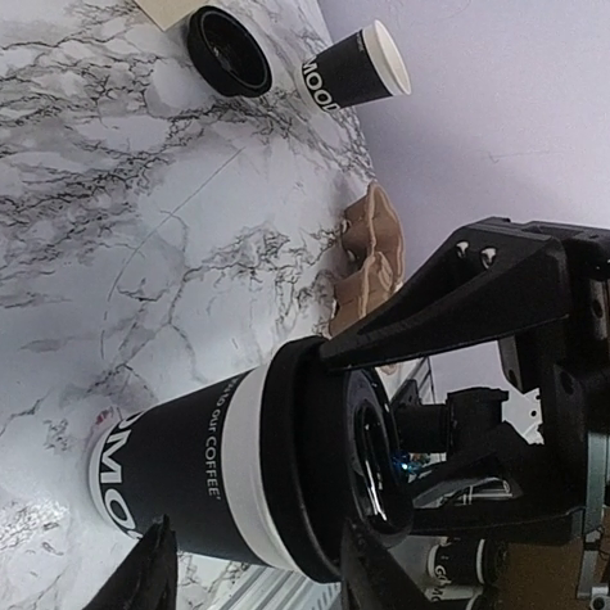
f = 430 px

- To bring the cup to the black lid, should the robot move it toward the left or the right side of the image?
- left
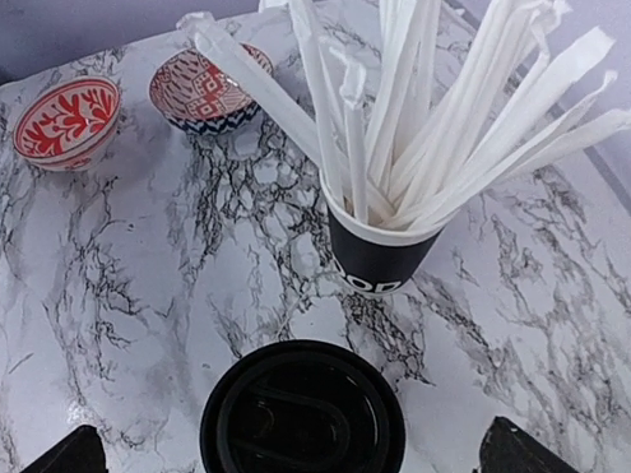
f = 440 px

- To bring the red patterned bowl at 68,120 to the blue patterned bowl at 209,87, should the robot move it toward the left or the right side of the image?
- right
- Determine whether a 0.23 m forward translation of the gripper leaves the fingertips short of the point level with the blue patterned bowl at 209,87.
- yes
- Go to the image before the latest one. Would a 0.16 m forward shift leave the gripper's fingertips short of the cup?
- yes
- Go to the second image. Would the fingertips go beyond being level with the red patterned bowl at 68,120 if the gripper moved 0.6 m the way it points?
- yes
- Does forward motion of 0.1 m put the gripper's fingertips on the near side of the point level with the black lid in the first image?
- yes
